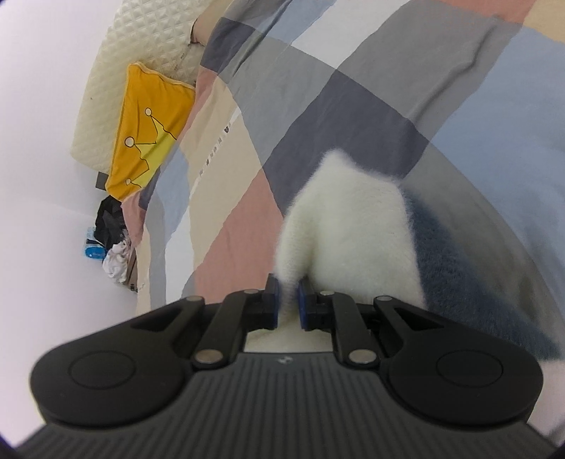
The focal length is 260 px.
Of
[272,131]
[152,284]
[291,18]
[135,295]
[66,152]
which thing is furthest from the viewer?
[135,295]

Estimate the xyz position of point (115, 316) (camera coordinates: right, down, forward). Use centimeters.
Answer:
(-97.4, 56.1, 117.0)

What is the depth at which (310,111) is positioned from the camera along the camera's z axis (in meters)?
0.302

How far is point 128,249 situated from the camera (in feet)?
4.047

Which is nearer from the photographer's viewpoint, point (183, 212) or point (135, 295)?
point (183, 212)

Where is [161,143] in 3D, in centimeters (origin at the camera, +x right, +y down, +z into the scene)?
(-49.5, -29.1, 91.2)

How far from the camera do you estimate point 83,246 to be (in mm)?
1270

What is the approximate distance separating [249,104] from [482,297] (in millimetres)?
467

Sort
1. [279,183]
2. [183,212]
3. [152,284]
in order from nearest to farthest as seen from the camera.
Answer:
[279,183], [183,212], [152,284]

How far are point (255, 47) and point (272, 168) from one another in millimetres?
431

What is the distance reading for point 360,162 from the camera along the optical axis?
0.220 m

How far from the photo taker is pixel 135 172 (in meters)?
1.002

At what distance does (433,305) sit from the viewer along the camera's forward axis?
140 millimetres

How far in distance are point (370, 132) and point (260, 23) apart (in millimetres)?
570

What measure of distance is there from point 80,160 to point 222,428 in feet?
5.061

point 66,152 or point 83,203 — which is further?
point 83,203

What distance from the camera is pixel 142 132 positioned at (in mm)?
913

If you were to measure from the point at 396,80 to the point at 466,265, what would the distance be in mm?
178

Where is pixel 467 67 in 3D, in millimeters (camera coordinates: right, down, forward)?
(148, -123, 150)

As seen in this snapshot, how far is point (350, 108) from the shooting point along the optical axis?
248 mm

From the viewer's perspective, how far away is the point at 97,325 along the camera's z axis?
105.7 cm

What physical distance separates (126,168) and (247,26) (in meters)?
0.815

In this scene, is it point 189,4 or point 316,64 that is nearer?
point 316,64
